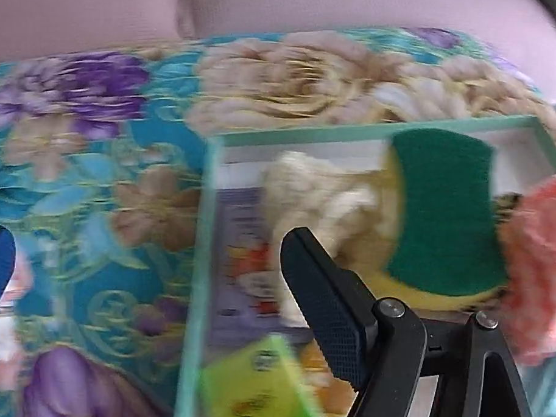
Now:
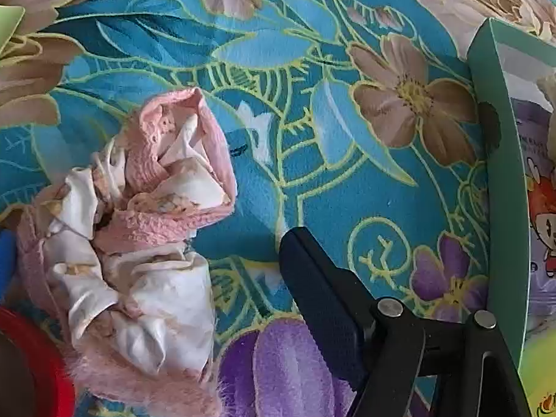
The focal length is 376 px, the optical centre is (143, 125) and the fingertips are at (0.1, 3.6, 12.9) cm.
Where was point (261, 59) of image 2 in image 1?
[57, 208]
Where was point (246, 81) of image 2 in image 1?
[47, 223]
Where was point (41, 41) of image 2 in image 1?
out of view
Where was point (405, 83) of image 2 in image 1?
[153, 201]
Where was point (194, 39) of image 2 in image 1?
[23, 201]
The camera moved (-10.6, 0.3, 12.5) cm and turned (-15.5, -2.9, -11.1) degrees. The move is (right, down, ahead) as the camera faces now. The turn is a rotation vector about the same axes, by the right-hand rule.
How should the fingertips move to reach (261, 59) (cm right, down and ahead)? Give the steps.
Same point in image 1: (57, 208)
Lens distortion: small
Corrected for the turn = (57, 208) rotated by (15.5, 2.9, 11.1) degrees = (74, 90)
Disparity in x = 74 - 261 = -187 px
Pixels from centre = 74 - 143 = -69 px
Depth = (focal length * move right - pixels from centre * move ahead) / disparity = (376 * (-10.6) - (-69) * 12.5) / (-187) = (-3985.6 - (-862.5)) / (-187) = -3123.1 / (-187) = 16.7 cm
Right of the camera ~ 5.5 cm
Down from the camera ~ -3.1 cm
From the fingertips = (right, down, depth) - fingertips = (5.5, -3.1, 16.7) - (0.1, 3.6, 12.9) = (5.4, -6.7, 3.8) cm
Between the fingers? no
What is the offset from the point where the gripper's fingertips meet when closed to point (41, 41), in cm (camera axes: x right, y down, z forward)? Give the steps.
Same point in image 1: out of view, so can't triangulate
Estimated depth ~ 17.6 cm
Right of the camera ~ -5.0 cm
Down from the camera ~ -4.1 cm
From the fingertips = (right, down, depth) - fingertips = (-5.0, -4.1, 17.6) - (0.1, 3.6, 12.9) = (-5.1, -7.7, 4.7) cm
Between the fingers? no
